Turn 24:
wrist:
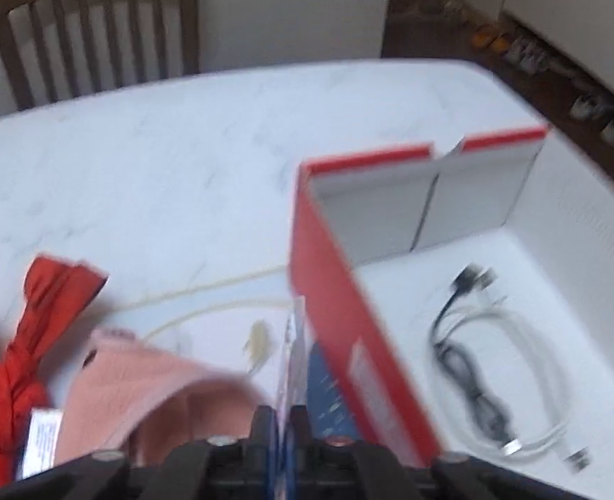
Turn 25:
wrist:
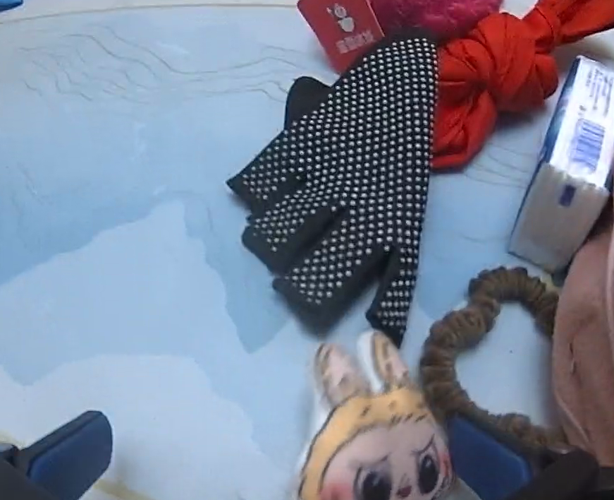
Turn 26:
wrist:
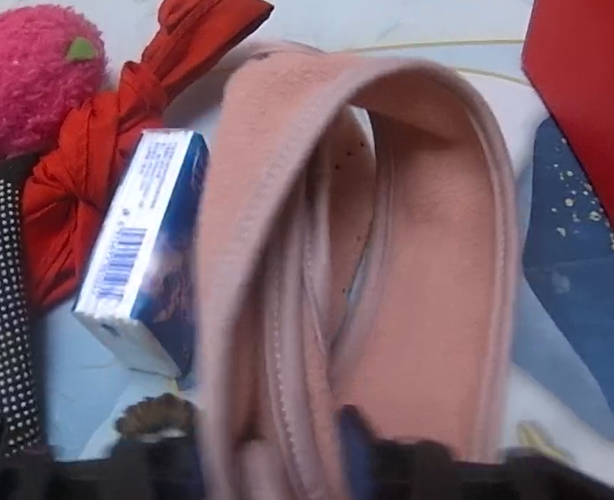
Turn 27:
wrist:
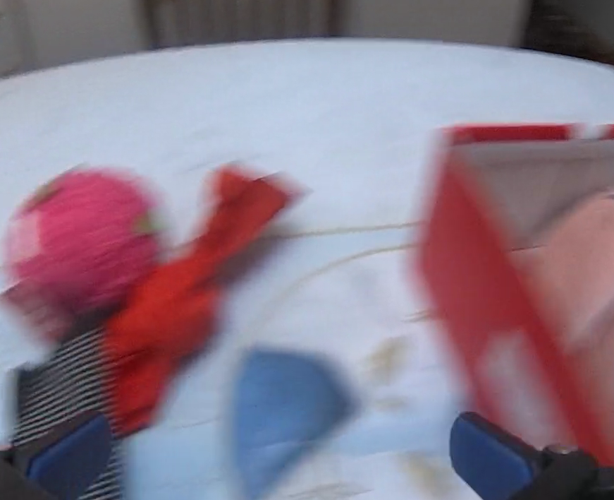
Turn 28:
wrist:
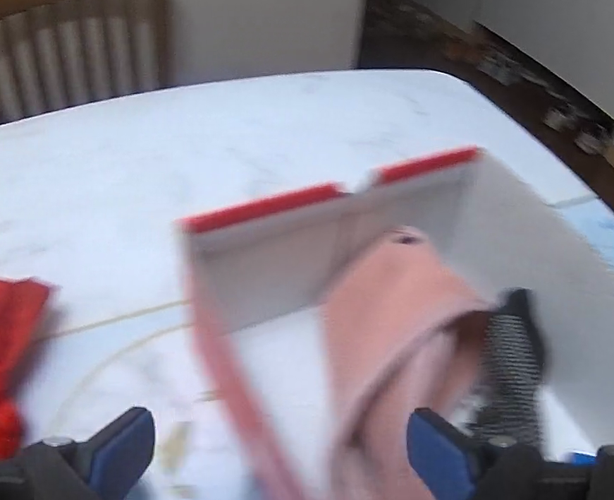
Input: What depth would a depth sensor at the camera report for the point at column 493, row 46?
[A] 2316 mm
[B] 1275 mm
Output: [A] 2316 mm
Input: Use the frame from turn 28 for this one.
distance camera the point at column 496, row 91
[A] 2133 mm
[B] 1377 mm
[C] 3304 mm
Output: [A] 2133 mm
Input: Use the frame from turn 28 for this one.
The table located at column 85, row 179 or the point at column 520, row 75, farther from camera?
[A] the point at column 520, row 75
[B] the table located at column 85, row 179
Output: [A] the point at column 520, row 75
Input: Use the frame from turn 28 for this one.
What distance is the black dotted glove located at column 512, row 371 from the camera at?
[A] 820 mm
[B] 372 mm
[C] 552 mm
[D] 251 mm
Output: [D] 251 mm
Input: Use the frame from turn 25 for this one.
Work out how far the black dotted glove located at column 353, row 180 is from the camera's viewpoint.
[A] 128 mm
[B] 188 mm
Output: [B] 188 mm
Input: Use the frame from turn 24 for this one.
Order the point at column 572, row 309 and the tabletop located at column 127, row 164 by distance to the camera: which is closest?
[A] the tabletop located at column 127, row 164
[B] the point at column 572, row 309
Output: [B] the point at column 572, row 309
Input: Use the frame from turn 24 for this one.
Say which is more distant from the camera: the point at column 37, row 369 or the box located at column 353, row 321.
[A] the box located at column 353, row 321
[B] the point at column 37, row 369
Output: [B] the point at column 37, row 369
